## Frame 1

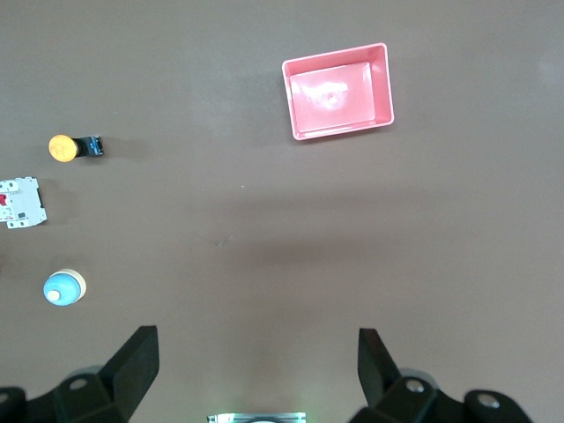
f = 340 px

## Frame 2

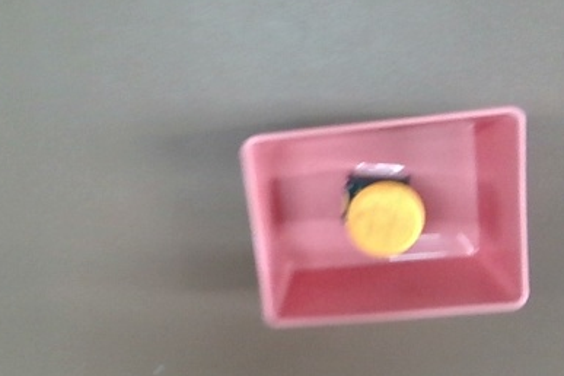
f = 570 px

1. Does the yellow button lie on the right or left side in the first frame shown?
left
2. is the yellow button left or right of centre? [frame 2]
right
